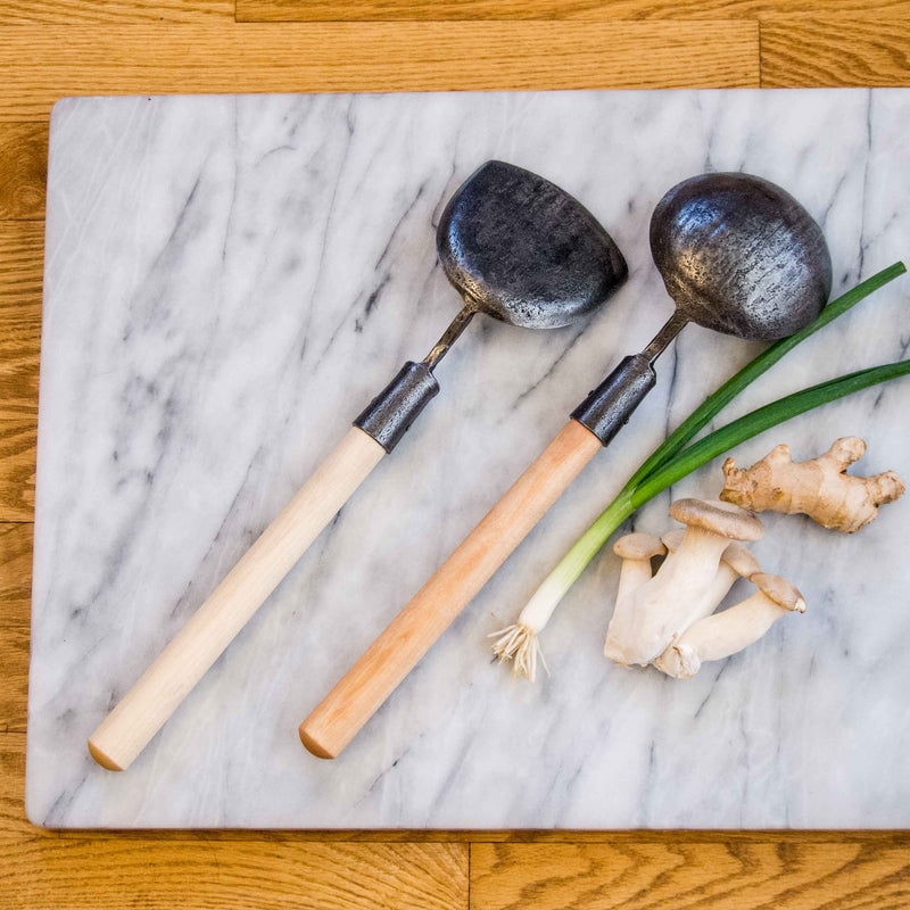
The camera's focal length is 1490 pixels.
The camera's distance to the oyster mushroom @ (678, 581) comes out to 793 millimeters.
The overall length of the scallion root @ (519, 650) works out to 36 millimeters.
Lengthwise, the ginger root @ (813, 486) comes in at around 96 millimeters.
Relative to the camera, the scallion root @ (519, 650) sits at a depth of 813 millimeters.
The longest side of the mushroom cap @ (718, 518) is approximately 50 millimeters.
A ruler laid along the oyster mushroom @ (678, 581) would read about 103 millimeters.
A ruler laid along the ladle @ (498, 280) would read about 402 millimeters.
